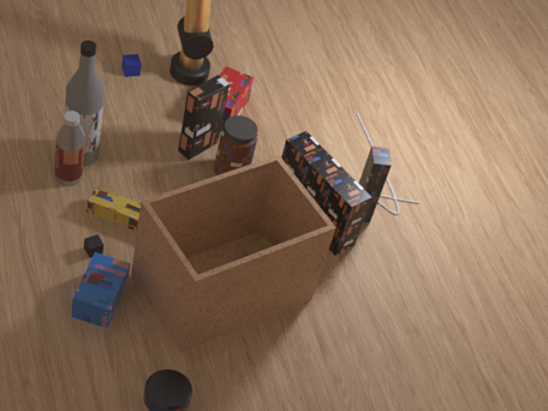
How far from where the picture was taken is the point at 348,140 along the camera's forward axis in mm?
2554

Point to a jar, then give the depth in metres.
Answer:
(235, 144), 2.313 metres

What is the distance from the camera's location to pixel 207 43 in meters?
2.50

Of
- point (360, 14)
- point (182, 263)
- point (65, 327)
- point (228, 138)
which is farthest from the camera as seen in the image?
point (360, 14)

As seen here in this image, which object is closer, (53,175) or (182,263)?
(182,263)

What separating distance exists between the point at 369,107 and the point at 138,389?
95.6 centimetres

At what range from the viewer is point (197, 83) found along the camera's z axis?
2576mm

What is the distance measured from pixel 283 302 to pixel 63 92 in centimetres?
72.7

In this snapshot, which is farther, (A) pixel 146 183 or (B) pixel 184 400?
(A) pixel 146 183

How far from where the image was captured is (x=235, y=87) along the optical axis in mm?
2496

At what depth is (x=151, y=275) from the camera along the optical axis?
82.72 inches

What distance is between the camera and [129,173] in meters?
2.37

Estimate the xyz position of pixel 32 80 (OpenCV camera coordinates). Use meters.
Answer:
(-0.538, -0.279, 2.501)

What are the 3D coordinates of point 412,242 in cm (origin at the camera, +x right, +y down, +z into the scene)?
(29.3, 7.9, 238.2)

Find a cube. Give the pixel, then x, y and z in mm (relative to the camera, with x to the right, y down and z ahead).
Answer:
[131,65], at (-322, -316, 2540)

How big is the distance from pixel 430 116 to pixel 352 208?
21.36 inches

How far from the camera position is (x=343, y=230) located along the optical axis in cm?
225.8

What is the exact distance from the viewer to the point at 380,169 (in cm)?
227.1

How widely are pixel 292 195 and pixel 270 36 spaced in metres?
0.72
